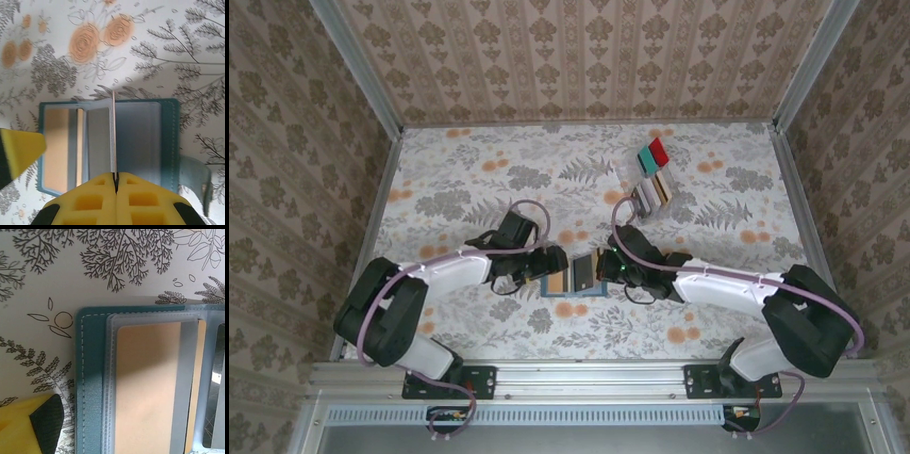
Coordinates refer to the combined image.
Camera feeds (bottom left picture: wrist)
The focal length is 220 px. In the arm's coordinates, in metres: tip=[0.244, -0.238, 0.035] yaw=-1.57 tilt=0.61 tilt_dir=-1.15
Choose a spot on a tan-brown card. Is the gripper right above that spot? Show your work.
Tan-brown card: pixel (146, 385)
Spot straight below the gripper: (132, 391)
Error right in the image ≈ 0.008 m
Error up in the image ≈ 0.001 m
Image right, in the arm's axes = (cos(yaw), sin(yaw)) = (cos(-1.57), sin(-1.57)) = (0.001, -1.000)
Image up, in the arm's axes = (-sin(yaw), cos(yaw)) = (1.000, 0.001)
Move = error right × image right + error up × image up = 0.008 × (0.001, -1.000) + 0.001 × (1.000, 0.001) = (0.001, -0.008) m
New position = tip + move = (0.244, -0.238) + (0.001, -0.008) = (0.245, -0.246) m
Length of the move = √(0.001² + (-0.008)²) = 0.008 m
Lined up (within 0.02 m)? 0.008 < 0.02, so yes
